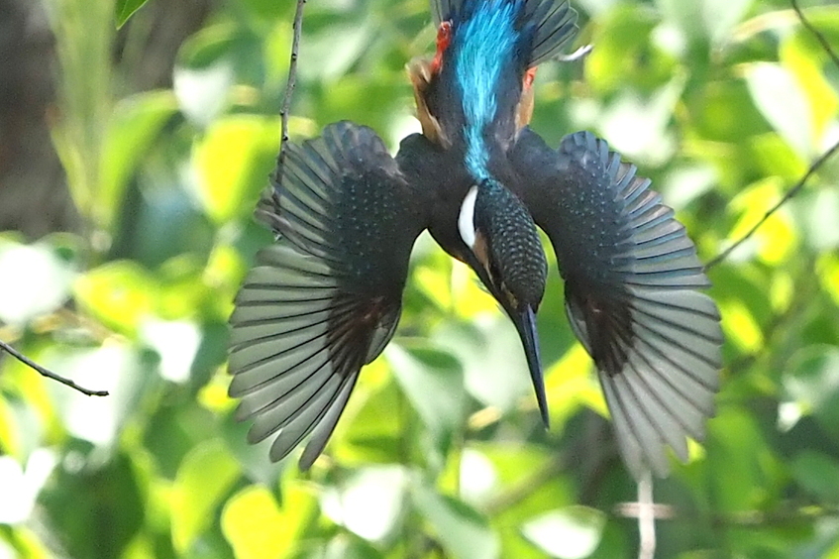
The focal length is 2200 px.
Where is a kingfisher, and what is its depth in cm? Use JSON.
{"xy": [475, 225], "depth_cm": 53.2}
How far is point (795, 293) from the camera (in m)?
0.79
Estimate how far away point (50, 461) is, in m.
0.73
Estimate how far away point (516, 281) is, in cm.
52.8
